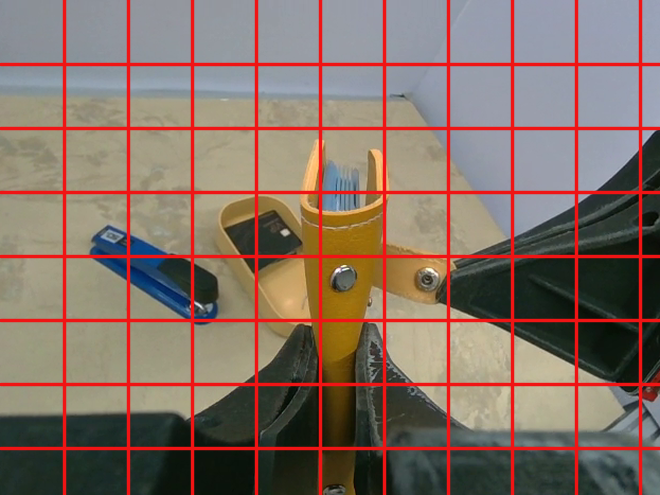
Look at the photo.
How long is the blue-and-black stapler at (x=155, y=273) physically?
Roughly 5.8 inches at its longest.
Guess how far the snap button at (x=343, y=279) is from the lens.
The depth is 4.1 inches.
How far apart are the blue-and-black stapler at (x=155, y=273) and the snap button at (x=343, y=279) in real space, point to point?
That's roughly 16.8 inches.
